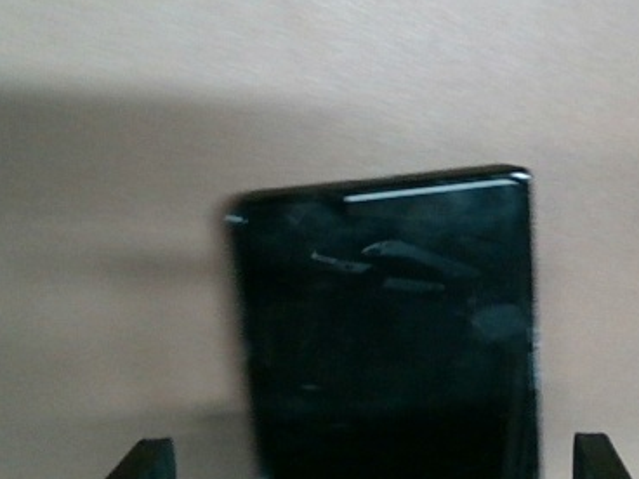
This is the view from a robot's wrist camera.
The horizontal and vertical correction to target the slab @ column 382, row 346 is 0.1 cm to the right and 2.6 cm up.
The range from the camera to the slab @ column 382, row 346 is 16.3 cm.
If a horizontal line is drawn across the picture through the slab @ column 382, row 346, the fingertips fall below it.
